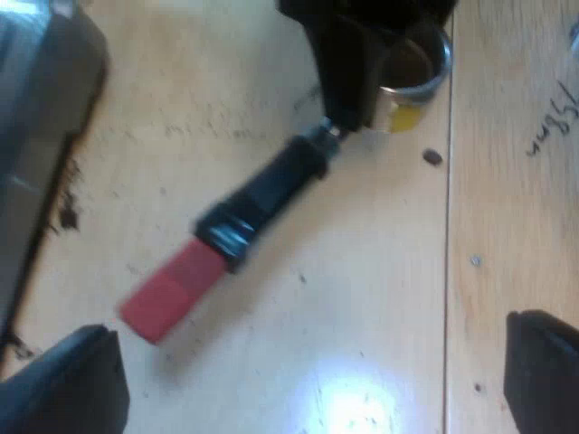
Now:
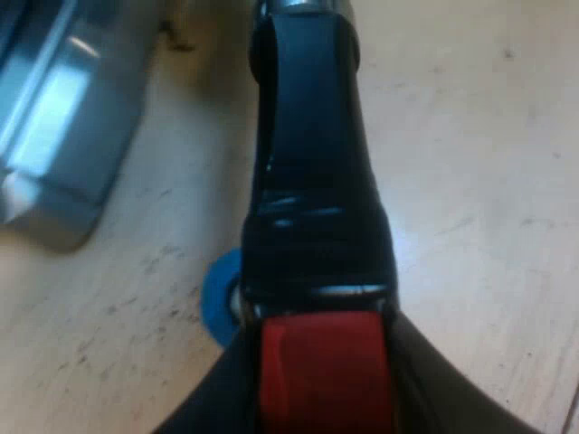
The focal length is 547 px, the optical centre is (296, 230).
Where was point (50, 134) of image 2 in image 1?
out of view
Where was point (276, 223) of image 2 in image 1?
moved
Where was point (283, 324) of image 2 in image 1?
moved
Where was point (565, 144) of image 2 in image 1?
[361, 336]
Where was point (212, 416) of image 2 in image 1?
on the gripper
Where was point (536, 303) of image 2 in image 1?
out of view
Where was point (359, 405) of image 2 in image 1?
moved
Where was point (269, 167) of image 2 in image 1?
moved
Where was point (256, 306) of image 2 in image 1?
moved
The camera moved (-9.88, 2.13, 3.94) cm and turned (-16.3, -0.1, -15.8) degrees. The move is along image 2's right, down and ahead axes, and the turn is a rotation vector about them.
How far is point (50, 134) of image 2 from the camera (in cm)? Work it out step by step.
Match in image 1: out of view, so can't triangulate
Depth by eye ≈ 19.9 cm
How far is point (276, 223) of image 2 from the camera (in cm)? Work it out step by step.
Match in image 1: it moved, so can't triangulate
Depth by eye ≈ 9.8 cm
